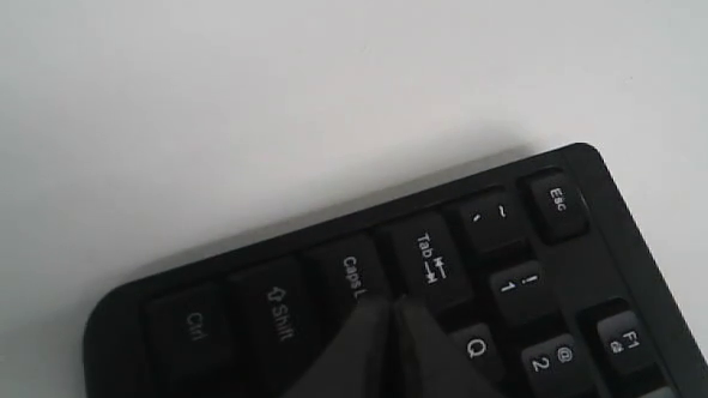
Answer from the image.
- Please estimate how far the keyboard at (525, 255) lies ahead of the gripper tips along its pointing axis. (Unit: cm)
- 3 centimeters
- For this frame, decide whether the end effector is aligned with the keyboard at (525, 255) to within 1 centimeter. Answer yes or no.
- no
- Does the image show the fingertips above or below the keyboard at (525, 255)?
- below
